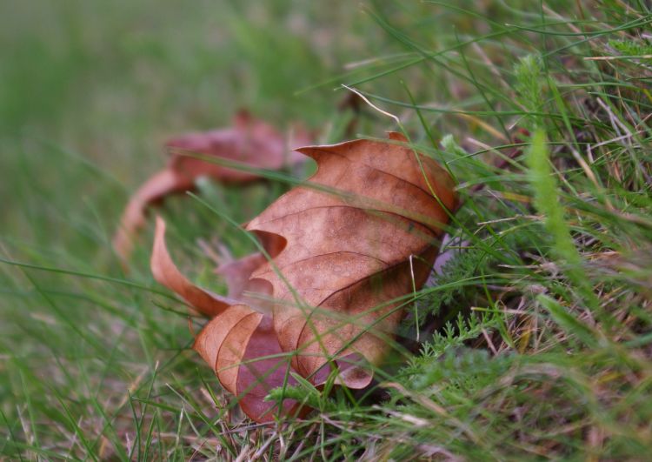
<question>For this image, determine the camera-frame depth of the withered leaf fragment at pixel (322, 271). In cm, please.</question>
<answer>Its depth is about 35.6 centimeters.</answer>
